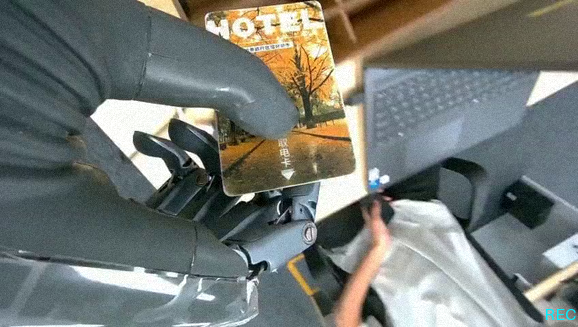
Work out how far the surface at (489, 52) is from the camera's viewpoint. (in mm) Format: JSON {"value_mm": 215}
